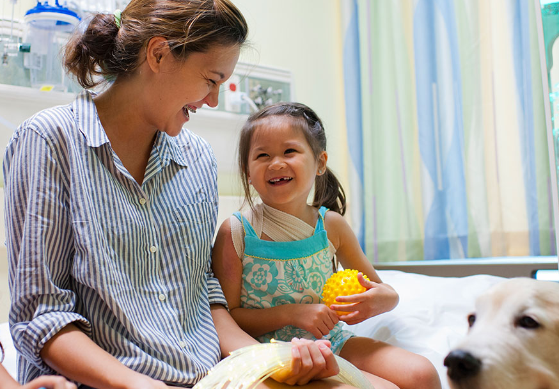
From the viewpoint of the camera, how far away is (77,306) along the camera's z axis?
1.10 m

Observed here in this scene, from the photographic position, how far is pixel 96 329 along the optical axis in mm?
1082

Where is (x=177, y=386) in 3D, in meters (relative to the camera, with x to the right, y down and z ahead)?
(-0.18, 0.33, 1.11)

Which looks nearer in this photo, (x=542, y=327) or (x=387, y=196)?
(x=542, y=327)

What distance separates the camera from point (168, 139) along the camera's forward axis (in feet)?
4.42

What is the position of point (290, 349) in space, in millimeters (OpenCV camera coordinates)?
(16, 250, 1045)

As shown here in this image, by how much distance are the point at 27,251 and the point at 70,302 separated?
0.36 ft

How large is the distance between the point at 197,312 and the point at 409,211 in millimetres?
1485

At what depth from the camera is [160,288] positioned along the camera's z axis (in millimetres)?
1170

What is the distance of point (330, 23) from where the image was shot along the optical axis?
302cm

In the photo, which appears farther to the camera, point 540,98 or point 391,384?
point 540,98

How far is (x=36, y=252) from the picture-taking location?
3.37ft

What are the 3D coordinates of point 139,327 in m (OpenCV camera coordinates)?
(-0.24, 0.23, 1.09)

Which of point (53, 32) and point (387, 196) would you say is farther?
point (387, 196)

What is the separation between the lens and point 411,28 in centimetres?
265

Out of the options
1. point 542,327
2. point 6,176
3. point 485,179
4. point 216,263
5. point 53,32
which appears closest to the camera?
point 542,327

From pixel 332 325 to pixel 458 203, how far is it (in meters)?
1.27

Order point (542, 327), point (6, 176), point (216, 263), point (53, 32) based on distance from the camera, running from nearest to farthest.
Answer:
point (542, 327)
point (6, 176)
point (216, 263)
point (53, 32)

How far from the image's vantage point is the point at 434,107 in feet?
8.26

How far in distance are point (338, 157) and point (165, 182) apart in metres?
1.79

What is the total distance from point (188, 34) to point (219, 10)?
0.09 m

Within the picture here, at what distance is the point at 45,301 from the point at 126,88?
46 centimetres

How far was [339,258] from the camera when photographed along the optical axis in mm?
1619
